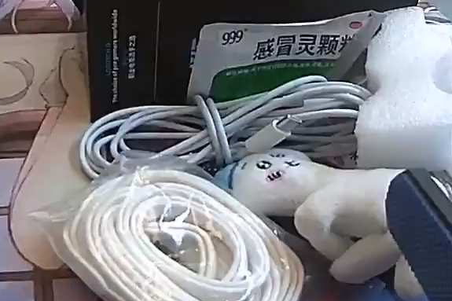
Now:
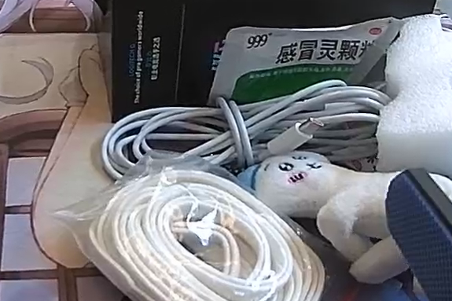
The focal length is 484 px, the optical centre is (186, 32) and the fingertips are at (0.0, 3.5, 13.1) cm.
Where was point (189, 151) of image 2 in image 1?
[165, 150]
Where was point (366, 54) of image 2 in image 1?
[347, 49]
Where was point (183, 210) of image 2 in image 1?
[156, 211]
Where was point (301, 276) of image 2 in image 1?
[279, 276]
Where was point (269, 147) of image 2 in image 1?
[247, 145]
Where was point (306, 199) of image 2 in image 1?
[285, 197]
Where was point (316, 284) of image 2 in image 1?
[295, 284]
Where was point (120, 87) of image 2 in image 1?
[98, 87]
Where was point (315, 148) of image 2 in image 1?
[295, 145]
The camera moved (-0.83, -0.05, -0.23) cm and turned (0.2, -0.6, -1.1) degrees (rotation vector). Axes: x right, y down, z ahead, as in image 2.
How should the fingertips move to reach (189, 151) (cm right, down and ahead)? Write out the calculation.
Same point in image 1: (165, 150)
Lens distortion: small
With the camera's turn undone = (165, 150) rotated by (-0.2, 0.6, 1.1) degrees = (168, 151)
Shift in x = 168 - 189 = -21 px
Pixels from centre = 168 - 186 = -18 px
Depth = (focal length * move right - pixels from centre * move ahead) / shift = (484 * (-0.83) - (-18) * (-0.23)) / (-21) = (-401.72 - 4.14) / (-21) = -405.86 / (-21) = 19.3 cm
Right of the camera = (x - centre x) * depth / focal length = (189 - 186) * 19.3 / 484 = 0.1 cm
Down from the camera = (y - centre y) * depth / focal length = (151 - 32) * 19.3 / 484 = 4.7 cm
Offset = (right, down, depth) - fingertips = (0.1, 4.7, 19.3) - (0.0, 3.5, 13.1) = (0.1, 1.2, 6.2) cm
Would closing now pinch that exact spot? no
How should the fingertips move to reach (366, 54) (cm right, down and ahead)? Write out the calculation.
Same point in image 1: (347, 49)
Lens distortion: too large to triangulate
Depth ~ 21.2 cm
Right of the camera ~ 8.3 cm
Down from the camera ~ 1.0 cm
Offset = (right, down, depth) - fingertips = (8.3, 1.0, 21.2) - (0.0, 3.5, 13.1) = (8.3, -2.5, 8.1) cm
Would closing now pinch that exact spot? no
